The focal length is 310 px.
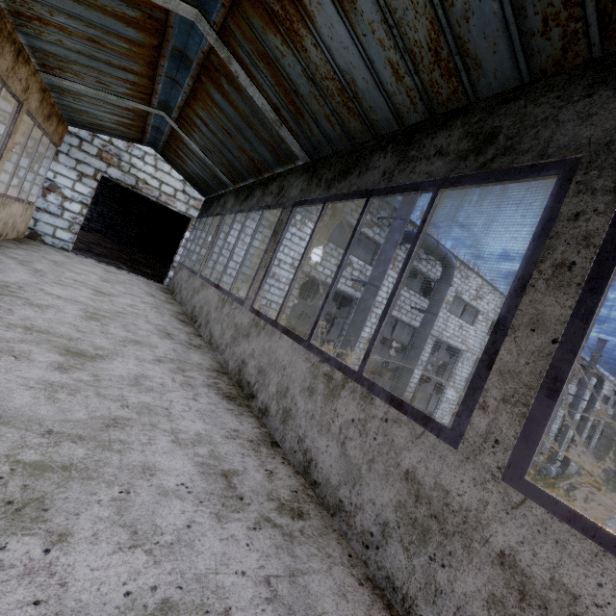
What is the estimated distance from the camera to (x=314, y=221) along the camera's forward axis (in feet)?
37.3

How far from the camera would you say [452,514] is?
1.41m

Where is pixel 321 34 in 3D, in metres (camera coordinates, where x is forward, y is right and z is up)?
(2.44, 0.11, 2.17)

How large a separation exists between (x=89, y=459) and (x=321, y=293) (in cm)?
3186

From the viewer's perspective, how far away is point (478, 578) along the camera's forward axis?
1.26 meters

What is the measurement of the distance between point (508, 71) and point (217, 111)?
3.93m

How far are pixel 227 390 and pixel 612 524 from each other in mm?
31890

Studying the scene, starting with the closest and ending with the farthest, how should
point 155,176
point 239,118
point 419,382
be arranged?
point 239,118 < point 155,176 < point 419,382

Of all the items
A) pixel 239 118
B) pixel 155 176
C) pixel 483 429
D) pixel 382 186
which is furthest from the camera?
pixel 155 176

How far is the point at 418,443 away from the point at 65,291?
5.03 m

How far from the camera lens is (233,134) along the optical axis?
4762 millimetres

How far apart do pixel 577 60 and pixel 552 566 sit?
237cm

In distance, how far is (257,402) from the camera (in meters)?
3.07

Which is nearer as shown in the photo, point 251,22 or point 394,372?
point 251,22

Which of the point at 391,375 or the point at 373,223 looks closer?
the point at 373,223

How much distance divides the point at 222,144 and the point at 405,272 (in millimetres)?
4642

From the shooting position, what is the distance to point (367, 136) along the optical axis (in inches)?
119

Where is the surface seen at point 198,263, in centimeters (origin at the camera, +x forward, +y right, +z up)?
(967, -343, 141)

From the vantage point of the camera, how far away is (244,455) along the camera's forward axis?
2.21 metres

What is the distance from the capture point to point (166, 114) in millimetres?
5754

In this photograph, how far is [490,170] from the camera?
184 centimetres

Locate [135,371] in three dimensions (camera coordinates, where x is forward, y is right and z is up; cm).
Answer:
(282, -158, -58)

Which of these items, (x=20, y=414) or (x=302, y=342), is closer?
(x=20, y=414)
